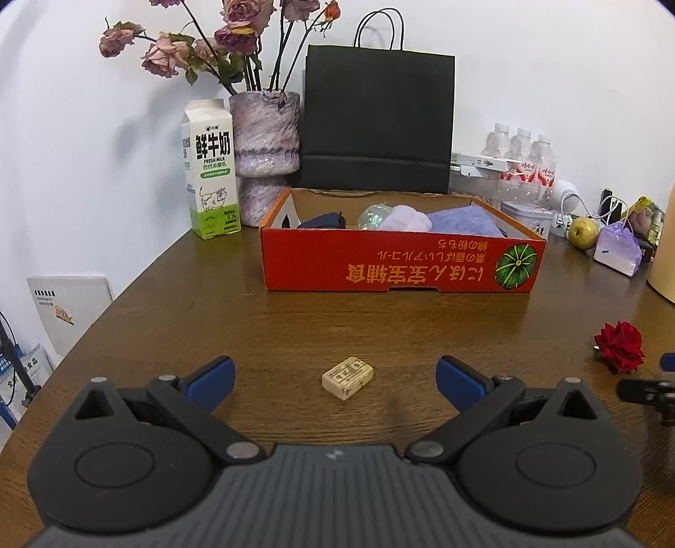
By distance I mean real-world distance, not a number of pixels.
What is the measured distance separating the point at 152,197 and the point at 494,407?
74.7 cm

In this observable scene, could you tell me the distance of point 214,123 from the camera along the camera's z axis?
0.421m

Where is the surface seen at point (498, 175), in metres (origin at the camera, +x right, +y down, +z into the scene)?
(0.293, -0.191, 0.493)

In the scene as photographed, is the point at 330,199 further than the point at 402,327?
Yes

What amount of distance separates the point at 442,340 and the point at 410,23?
61.4cm

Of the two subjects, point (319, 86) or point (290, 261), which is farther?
point (319, 86)

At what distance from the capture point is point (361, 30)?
475mm

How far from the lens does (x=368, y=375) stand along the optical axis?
21.4 cm

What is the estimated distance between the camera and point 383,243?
0.308 metres

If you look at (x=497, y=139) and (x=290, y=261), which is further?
(x=497, y=139)

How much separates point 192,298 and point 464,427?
31.6cm

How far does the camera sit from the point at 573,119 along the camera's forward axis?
53.7cm

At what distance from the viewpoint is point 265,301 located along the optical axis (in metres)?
0.317

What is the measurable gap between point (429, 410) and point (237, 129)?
0.485 metres

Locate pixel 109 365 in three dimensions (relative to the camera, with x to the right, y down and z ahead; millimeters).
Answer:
(-195, 73, 212)

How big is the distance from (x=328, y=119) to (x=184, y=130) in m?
0.239

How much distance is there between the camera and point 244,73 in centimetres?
41.2

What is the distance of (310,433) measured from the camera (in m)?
0.177

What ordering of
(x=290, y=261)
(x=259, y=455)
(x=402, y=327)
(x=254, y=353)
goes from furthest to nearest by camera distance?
(x=290, y=261), (x=402, y=327), (x=254, y=353), (x=259, y=455)

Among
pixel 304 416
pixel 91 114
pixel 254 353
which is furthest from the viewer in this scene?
pixel 91 114

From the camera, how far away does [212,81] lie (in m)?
0.513

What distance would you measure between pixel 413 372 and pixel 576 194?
2.124 feet

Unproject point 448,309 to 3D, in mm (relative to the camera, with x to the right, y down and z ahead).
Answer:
(116, 29, 310)
